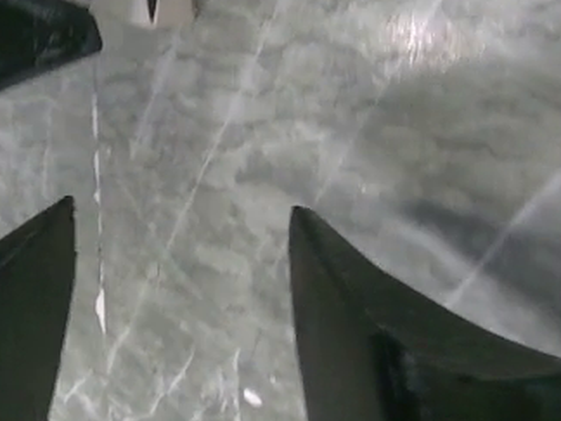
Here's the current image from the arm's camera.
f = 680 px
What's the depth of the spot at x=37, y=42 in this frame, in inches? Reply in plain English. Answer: The range from the camera to the spot at x=37, y=42 is 6.7 inches.
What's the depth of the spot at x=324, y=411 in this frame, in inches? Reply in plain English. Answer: The range from the camera to the spot at x=324, y=411 is 4.0 inches.
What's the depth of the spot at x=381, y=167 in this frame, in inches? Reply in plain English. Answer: The range from the camera to the spot at x=381, y=167 is 6.3 inches.
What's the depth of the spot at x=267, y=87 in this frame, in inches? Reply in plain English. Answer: The range from the camera to the spot at x=267, y=87 is 6.9 inches.
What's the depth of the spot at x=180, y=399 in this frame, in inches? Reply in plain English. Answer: The range from the camera to the spot at x=180, y=399 is 10.3 inches.
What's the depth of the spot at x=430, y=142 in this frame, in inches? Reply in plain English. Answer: The range from the camera to the spot at x=430, y=142 is 5.9 inches.
